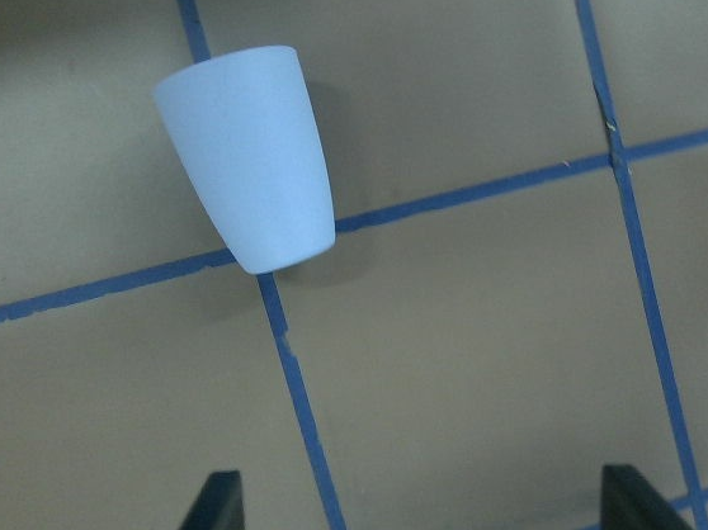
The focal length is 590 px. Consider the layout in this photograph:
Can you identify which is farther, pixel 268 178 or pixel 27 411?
pixel 27 411

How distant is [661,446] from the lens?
39.2 centimetres

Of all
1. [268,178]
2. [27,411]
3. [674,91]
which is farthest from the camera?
[674,91]

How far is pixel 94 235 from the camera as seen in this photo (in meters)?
0.350

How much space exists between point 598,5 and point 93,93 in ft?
1.039

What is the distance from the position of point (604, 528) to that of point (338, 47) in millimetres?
303

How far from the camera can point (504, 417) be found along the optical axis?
38.0 cm

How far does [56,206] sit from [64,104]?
59mm

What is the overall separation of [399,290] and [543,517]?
0.181 metres

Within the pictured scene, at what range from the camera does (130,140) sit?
350 millimetres

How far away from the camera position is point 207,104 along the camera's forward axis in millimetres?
283

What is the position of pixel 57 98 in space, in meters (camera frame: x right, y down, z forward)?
(-0.171, -0.096, 0.345)

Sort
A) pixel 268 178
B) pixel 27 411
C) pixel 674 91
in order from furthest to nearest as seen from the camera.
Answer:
pixel 674 91
pixel 27 411
pixel 268 178

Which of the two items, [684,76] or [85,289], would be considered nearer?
[85,289]

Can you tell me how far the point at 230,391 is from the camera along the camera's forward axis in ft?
1.186

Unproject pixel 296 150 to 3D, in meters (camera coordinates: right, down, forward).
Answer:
(-0.029, -0.058, 0.300)

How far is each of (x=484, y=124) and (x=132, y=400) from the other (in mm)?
274

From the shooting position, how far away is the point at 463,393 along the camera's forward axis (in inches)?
14.82

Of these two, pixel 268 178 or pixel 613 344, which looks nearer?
pixel 268 178

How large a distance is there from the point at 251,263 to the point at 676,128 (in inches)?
11.45

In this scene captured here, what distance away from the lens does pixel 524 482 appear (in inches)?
15.09

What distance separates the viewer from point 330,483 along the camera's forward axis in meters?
0.370

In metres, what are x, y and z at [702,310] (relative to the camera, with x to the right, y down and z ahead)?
(0.236, 0.031, 0.391)
